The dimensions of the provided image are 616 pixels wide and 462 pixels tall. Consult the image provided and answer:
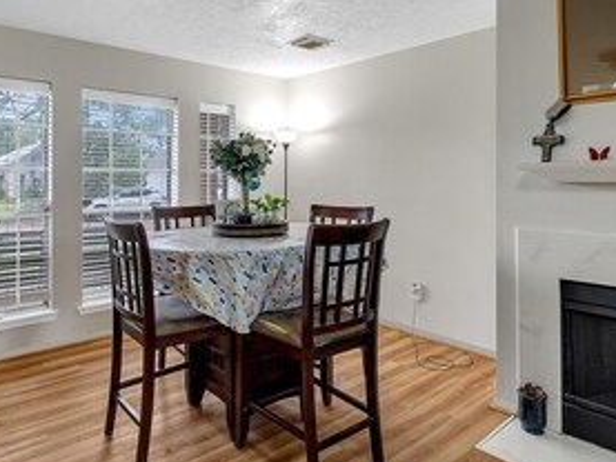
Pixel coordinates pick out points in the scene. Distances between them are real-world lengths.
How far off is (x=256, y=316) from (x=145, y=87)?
2.59 metres

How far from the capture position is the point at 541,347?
2.74 m

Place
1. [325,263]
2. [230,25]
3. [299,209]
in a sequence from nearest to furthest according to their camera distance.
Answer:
1. [325,263]
2. [230,25]
3. [299,209]

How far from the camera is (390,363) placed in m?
3.54

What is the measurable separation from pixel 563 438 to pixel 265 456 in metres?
1.45

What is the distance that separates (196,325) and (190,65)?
2811 millimetres

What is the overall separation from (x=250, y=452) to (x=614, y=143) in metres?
2.16

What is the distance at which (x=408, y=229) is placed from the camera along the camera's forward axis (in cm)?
422

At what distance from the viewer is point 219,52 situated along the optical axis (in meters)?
4.06

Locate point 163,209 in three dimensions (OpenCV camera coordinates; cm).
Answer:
(-102, -14, 340)

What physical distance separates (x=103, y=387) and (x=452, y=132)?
296cm

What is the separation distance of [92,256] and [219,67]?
199cm

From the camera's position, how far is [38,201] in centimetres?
348

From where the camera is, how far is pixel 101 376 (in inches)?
120

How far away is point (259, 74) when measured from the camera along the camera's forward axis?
15.9ft

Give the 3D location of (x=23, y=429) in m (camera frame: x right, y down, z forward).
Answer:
(-1.44, 1.00, 2.33)

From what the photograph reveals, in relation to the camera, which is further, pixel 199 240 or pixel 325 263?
pixel 199 240

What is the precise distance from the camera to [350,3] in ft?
10.2

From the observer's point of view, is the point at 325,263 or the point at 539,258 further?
the point at 539,258

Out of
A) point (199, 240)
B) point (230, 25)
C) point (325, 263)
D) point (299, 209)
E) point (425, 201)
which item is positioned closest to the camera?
point (325, 263)

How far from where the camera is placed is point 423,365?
3547 millimetres

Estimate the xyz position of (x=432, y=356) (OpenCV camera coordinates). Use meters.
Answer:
(0.83, 0.90, 3.73)

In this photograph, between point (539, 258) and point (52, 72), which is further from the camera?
point (52, 72)
